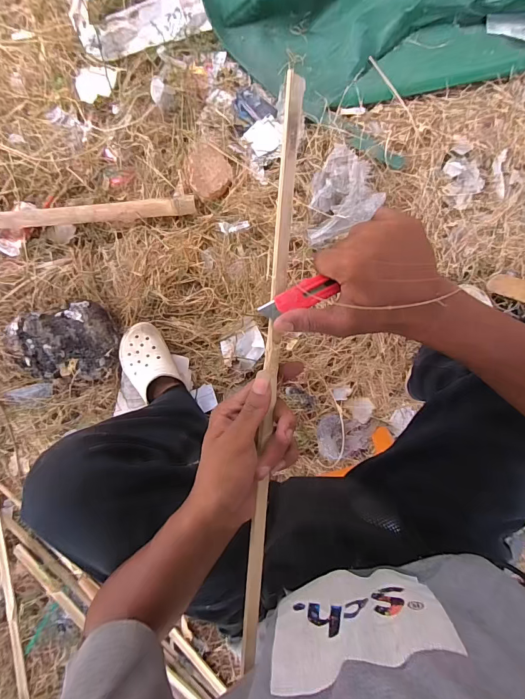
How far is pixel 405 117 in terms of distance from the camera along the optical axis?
2.586 ft

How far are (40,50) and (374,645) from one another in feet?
4.14

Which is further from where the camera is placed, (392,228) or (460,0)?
(460,0)

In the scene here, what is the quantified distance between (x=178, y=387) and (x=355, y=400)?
388mm

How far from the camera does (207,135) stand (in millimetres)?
832

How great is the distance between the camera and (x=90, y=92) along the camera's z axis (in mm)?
856

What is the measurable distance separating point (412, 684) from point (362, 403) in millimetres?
591

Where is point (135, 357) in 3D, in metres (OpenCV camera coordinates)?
(-0.273, 0.018, 0.775)

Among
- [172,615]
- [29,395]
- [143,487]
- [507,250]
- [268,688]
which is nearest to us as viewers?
[268,688]

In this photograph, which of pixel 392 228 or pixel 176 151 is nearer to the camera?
pixel 392 228

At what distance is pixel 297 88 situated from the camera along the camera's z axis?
0.959 ft

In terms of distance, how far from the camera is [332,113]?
0.81 meters

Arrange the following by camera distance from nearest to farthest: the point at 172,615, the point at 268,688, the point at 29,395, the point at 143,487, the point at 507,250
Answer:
the point at 268,688 < the point at 172,615 < the point at 143,487 < the point at 507,250 < the point at 29,395

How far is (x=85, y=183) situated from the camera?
85.5cm

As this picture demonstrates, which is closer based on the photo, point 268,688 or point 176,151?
point 268,688

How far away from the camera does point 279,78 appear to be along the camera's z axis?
840 mm

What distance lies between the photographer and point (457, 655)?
9.61 inches

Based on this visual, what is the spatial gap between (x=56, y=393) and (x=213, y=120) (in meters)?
0.72

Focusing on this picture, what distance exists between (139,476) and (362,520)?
27.9cm

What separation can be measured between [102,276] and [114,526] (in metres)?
0.59

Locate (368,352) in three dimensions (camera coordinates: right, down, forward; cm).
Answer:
(23.2, 0.6, 79.1)

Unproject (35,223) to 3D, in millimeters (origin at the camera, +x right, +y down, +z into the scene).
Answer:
(-516, -288, 823)

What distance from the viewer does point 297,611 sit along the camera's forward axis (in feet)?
1.11
